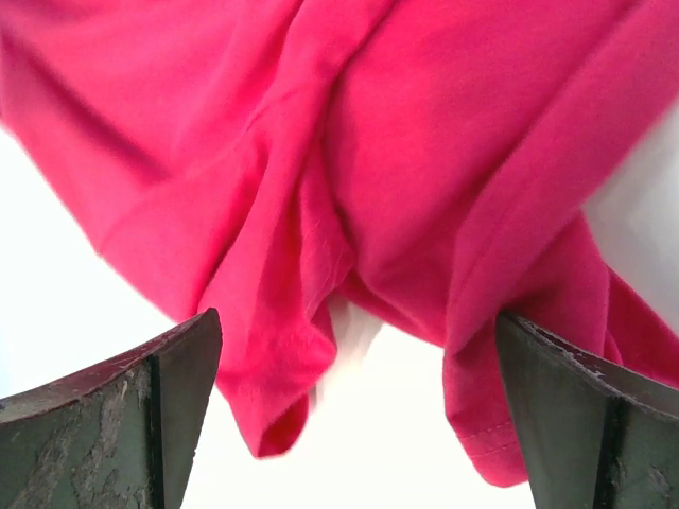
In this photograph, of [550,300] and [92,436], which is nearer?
[92,436]

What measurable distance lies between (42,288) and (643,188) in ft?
1.258

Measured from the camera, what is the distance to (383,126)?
0.152 metres

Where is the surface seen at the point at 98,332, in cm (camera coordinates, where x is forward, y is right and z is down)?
(31.4, -16.0, 5.2)

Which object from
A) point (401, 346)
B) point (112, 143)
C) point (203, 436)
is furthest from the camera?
point (203, 436)

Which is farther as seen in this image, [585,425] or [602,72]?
[602,72]

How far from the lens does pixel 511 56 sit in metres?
0.128

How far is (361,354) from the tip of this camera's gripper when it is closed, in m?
0.042

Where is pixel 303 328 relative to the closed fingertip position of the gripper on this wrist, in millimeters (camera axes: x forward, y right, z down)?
(32, -20, 7)

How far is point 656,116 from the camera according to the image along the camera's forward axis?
0.369 ft

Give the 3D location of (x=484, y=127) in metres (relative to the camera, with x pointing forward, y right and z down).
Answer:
(0.134, 0.043, -0.038)

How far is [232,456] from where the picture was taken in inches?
9.83

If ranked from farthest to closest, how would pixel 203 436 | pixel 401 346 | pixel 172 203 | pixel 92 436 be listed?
pixel 203 436, pixel 172 203, pixel 401 346, pixel 92 436

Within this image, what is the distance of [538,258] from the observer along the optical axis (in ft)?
0.418

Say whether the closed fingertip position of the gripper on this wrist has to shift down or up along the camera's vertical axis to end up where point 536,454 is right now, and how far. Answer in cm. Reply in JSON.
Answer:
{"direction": "down", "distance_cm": 2.9}

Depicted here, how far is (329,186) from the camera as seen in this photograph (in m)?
0.167

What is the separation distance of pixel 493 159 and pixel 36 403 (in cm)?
12.4

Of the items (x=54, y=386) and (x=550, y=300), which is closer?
(x=54, y=386)

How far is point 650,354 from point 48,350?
39.7 centimetres

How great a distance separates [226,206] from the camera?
0.628 feet

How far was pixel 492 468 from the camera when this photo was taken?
5.78 inches

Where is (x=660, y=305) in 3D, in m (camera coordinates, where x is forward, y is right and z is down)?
(0.121, 0.089, 0.014)

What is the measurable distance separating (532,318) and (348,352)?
8.1 cm

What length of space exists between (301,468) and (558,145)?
0.596 feet

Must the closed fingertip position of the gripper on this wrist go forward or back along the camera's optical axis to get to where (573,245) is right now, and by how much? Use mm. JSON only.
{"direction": "back", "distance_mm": 24}

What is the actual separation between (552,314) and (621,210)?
0.035m

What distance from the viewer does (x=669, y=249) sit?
0.117 meters
